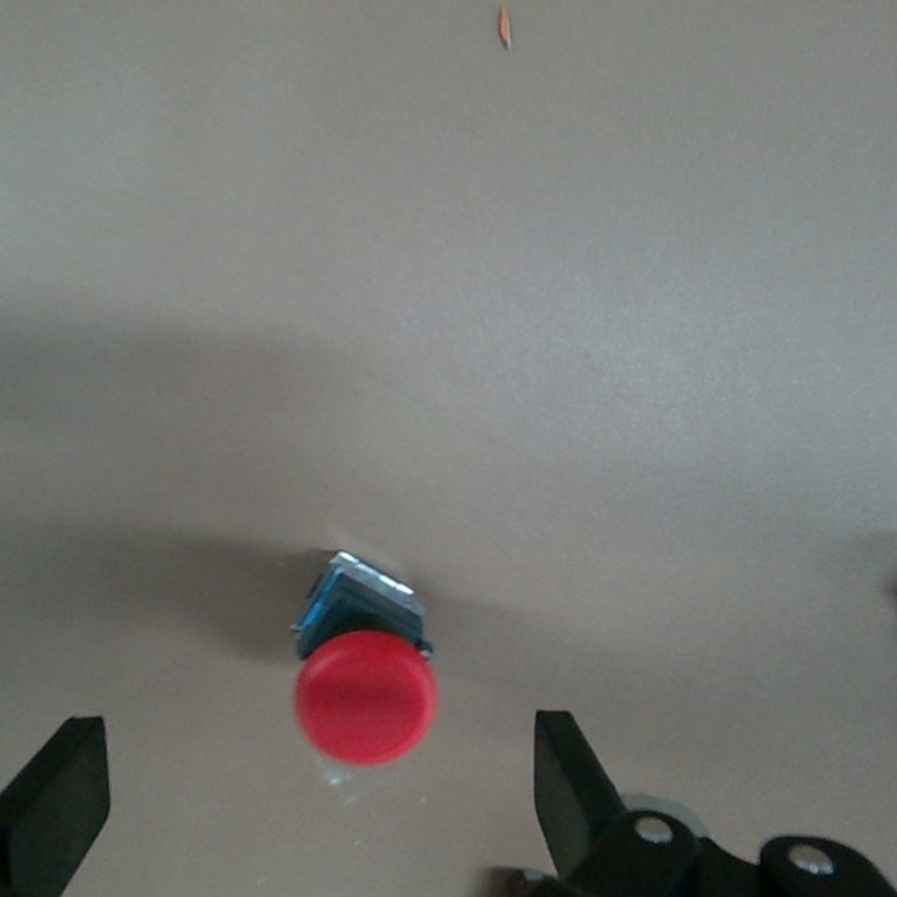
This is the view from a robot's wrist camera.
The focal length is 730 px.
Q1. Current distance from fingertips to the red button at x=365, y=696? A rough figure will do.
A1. Approximately 3 cm

